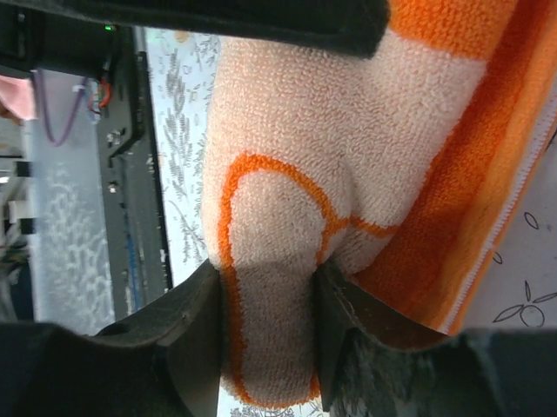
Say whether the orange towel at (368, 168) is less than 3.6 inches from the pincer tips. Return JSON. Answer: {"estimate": true}
